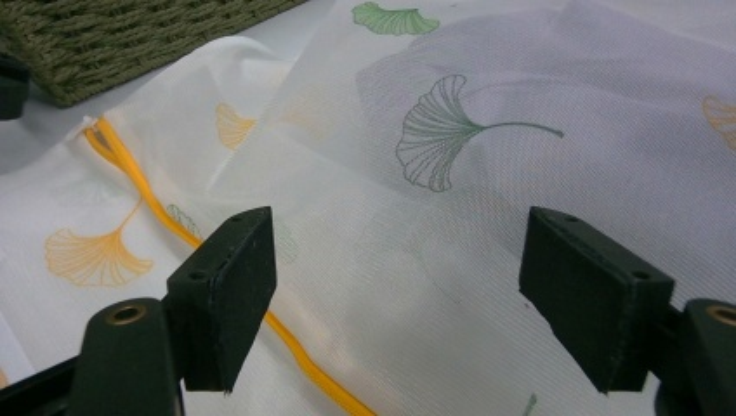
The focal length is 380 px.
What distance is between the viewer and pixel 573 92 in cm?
15.0

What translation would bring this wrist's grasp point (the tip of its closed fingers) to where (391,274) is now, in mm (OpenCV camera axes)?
(2, 22, 50)

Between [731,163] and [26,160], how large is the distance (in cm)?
33.7

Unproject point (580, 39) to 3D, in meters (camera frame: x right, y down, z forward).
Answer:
(0.091, -0.072, 0.160)

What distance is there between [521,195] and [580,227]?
0.059m

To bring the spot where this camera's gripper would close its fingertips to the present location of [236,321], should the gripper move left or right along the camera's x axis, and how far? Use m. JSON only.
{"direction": "left", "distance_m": 0.034}

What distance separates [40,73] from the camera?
23.0cm

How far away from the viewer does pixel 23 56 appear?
0.224 metres

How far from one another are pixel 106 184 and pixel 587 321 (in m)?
0.230

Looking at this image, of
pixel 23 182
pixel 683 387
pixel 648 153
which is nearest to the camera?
pixel 683 387

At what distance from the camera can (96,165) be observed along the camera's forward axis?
21.3 cm

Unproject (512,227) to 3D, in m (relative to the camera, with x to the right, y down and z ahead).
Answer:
(0.055, 0.008, 0.142)

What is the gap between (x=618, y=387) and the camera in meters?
0.071

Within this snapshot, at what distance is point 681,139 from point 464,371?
4.65 inches

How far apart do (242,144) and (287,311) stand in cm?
10.3

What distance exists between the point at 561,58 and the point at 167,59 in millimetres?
266

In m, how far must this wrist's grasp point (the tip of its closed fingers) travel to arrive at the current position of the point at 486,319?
0.066

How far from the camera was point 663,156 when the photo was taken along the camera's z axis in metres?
0.136

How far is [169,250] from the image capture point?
7.06 inches

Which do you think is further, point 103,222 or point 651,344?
point 103,222

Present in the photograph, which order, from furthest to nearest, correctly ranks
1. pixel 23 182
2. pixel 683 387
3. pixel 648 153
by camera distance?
pixel 23 182
pixel 648 153
pixel 683 387

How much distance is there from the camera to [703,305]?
63 millimetres

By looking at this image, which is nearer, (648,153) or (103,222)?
(648,153)

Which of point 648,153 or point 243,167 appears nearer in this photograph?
point 648,153

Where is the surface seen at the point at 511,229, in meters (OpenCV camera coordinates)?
(0.054, 0.008, 0.143)

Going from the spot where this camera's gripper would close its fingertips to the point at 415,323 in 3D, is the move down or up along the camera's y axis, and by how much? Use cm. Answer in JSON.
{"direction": "down", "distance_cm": 4.2}

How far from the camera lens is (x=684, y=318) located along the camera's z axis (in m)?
0.063
